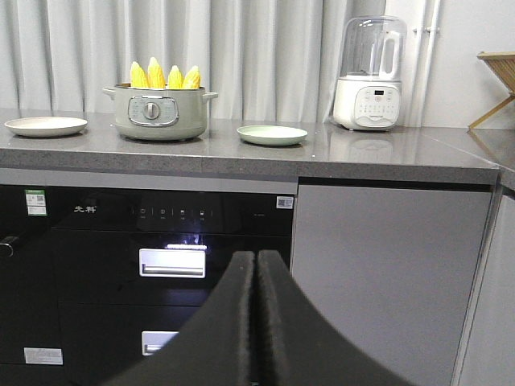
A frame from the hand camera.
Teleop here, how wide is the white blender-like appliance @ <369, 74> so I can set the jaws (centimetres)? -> Approximately 21.8 cm.
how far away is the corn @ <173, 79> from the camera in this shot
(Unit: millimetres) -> Approximately 1142 mm.
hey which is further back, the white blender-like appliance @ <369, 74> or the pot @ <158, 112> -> The white blender-like appliance.
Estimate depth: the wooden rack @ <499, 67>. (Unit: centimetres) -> Approximately 138.1 cm.
